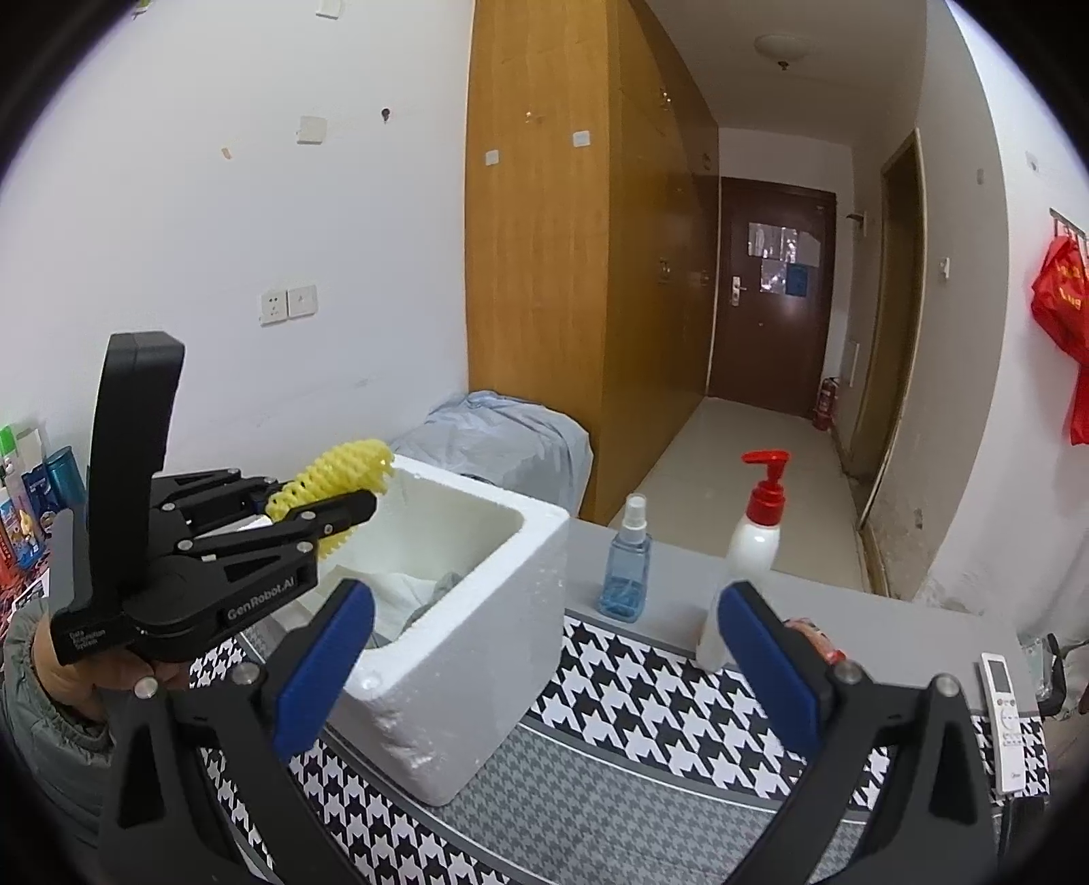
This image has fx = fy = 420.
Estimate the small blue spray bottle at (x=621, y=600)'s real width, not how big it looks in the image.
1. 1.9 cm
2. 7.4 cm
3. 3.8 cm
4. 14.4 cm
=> 3
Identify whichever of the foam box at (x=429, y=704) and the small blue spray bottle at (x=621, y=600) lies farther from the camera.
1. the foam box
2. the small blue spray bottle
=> 2
